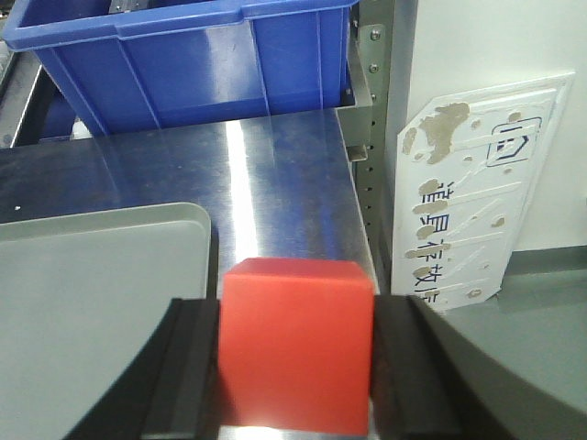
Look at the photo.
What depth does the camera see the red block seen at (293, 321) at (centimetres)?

It's 9.6 centimetres away.

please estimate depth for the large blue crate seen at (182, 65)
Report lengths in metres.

Estimated at 0.487 metres.

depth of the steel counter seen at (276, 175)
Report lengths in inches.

18.3 inches.

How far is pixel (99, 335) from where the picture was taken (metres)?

Depth: 0.355 metres.

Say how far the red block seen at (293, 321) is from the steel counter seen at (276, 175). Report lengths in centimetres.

Close to 37.2 centimetres.

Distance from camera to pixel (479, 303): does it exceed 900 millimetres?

Yep.

